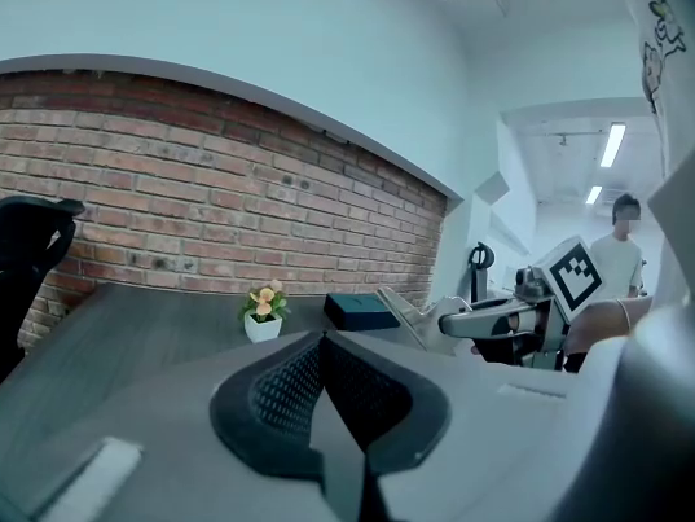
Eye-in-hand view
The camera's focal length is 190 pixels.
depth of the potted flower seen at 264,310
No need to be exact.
399 mm.
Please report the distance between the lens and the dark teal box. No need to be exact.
560 mm.
